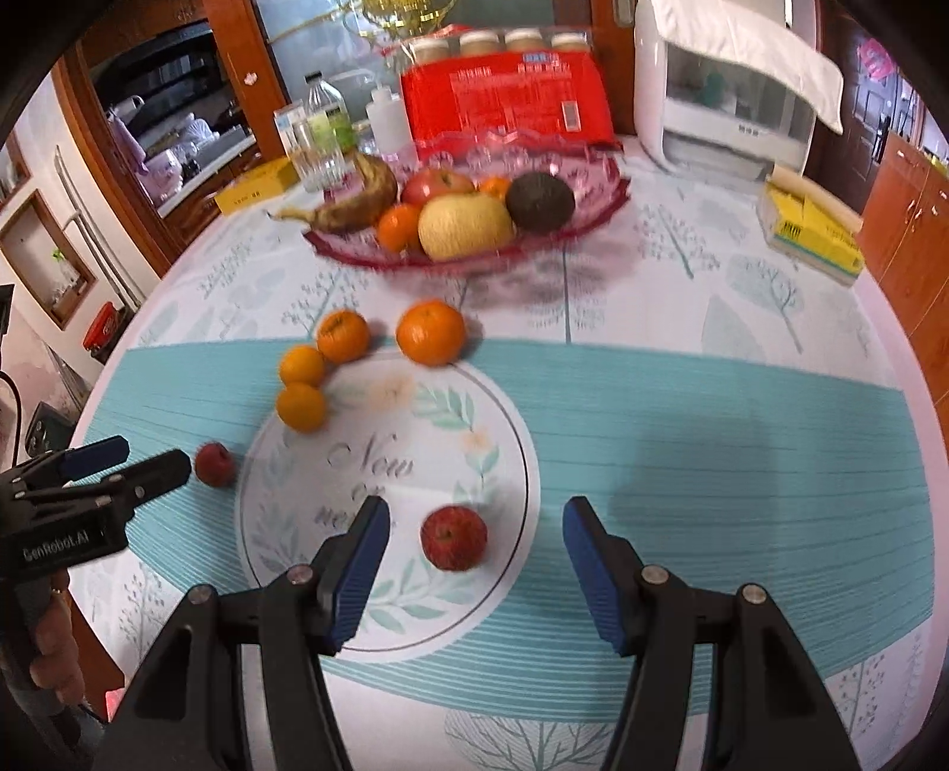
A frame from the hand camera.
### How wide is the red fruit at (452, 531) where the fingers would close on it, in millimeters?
about 32 mm

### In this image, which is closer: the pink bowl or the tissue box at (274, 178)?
the pink bowl

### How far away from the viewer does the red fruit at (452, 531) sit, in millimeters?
about 160 mm

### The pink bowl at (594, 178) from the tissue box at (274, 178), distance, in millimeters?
about 541 mm

